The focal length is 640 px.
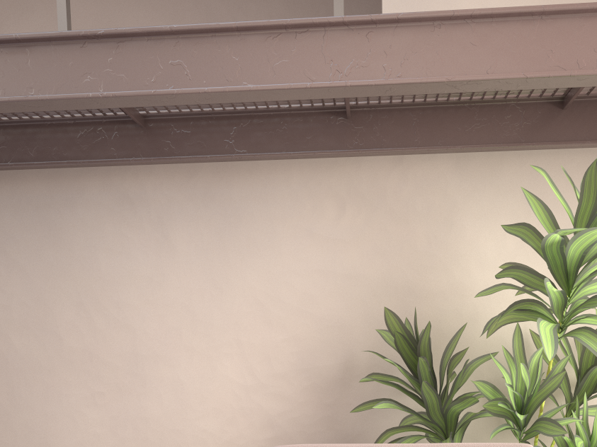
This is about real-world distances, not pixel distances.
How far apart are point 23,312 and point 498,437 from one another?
2.15 metres

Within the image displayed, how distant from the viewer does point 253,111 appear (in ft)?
9.50

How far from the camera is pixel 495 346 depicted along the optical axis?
2642mm

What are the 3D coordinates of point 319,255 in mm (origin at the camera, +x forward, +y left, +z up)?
(2794, -90, -135)

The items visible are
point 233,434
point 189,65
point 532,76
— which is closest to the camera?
point 532,76

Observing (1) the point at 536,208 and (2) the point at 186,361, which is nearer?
(1) the point at 536,208

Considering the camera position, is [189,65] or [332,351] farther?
[332,351]

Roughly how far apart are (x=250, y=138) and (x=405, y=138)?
2.12 ft

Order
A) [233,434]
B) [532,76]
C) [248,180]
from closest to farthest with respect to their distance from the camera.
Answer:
[532,76] → [233,434] → [248,180]

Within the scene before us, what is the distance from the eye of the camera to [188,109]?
292 cm

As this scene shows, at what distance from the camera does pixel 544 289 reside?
207 centimetres

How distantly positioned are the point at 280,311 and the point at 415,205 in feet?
2.36

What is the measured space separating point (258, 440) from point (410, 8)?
1945 mm

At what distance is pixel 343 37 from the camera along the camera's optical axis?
219 cm

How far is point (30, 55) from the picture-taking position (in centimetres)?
230

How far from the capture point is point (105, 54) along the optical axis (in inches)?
89.4

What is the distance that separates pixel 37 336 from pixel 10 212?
1.79 feet

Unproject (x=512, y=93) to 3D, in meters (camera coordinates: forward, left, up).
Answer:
(2.74, -0.85, 0.50)

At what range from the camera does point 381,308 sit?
2726mm

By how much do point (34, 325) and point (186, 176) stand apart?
942 mm

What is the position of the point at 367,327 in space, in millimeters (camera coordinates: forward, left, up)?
(2717, -291, -432)

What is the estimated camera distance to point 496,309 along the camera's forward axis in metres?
2.67

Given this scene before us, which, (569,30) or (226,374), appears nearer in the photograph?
(569,30)
